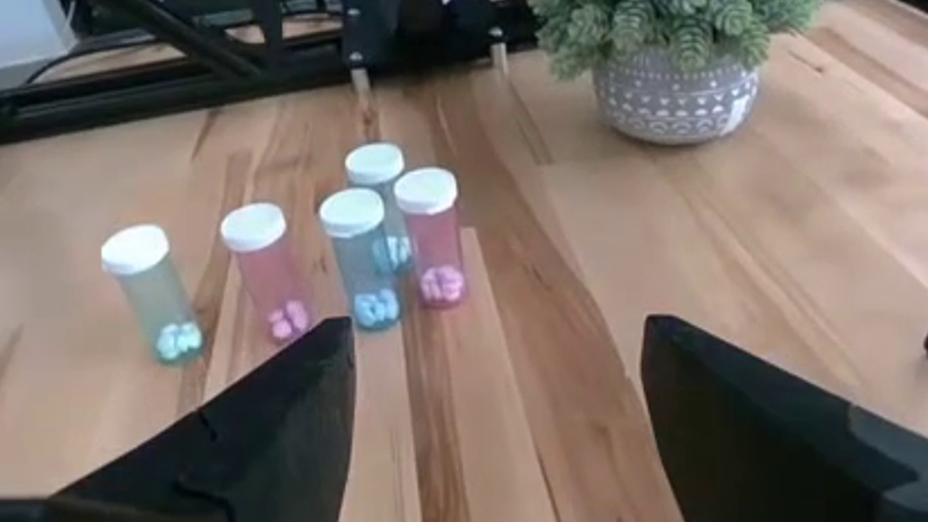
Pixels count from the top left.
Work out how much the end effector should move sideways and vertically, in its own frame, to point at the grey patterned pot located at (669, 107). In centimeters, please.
It's 11.2 cm to the right and 2.7 cm down.
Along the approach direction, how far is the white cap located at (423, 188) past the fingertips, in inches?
Approximately 7.8 in.
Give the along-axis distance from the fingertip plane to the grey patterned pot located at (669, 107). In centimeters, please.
Looks like 29.7 cm.
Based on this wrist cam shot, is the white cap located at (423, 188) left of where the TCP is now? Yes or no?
yes
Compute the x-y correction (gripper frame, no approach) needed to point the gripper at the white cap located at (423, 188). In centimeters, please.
To center the white cap located at (423, 188) on the tool axis, the gripper moves 1.9 cm to the left and 4.1 cm down.
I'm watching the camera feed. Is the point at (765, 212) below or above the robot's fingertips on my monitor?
In the camera image, the point at (765, 212) is above the robot's fingertips.
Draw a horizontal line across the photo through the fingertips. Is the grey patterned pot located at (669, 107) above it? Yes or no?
Yes.
